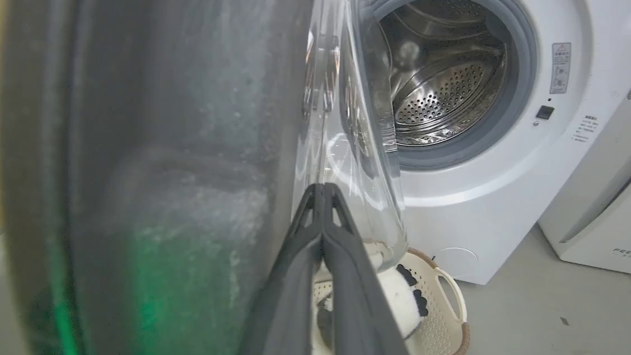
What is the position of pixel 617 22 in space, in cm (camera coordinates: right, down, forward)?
(42.8, -22.1, 33.4)

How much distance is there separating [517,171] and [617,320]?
597 millimetres

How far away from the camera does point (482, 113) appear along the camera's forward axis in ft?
1.618

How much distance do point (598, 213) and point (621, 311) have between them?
0.279 meters

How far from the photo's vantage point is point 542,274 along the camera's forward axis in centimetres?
75.5

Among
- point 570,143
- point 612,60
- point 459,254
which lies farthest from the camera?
point 459,254

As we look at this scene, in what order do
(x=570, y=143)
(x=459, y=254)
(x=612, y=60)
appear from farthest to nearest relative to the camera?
(x=459, y=254) > (x=570, y=143) > (x=612, y=60)

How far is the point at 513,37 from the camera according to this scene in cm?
39.1

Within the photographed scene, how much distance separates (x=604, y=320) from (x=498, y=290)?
0.291 metres

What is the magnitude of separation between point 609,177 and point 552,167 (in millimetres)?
406

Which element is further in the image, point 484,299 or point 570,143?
point 484,299

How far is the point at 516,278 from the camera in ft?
2.418

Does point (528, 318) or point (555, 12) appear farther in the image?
point (528, 318)

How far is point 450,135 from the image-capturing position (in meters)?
0.531

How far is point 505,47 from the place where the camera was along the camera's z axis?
16.35 inches

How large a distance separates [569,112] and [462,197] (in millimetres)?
233

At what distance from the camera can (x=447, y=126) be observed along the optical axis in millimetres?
532

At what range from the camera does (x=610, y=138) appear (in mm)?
669

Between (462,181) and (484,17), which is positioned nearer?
(484,17)

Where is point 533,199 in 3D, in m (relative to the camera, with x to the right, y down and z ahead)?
(0.434, 0.044, 0.513)

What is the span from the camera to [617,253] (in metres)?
0.722

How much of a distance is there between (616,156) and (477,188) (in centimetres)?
48.3

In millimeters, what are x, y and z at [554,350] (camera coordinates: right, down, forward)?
(554, 403, 576)
